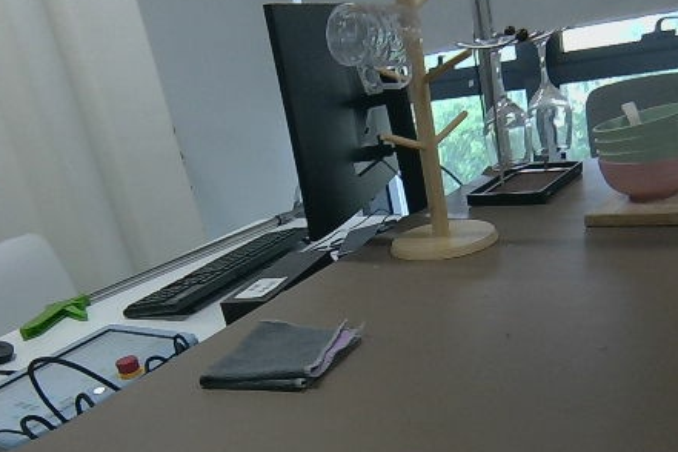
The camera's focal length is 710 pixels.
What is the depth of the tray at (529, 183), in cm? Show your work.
Actual size ~ 16.1 cm
Opposite edges: (474, 189), (572, 180)
Size in pixels = sqrt((572 - 474)**2 + (189 - 180)**2) = 98 px
Depth = focal length * actual size / size in pixels = 710 * 16.1 / 98 = 116.6 cm
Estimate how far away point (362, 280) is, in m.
0.896
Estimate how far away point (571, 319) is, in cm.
67.8
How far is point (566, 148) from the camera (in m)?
1.244
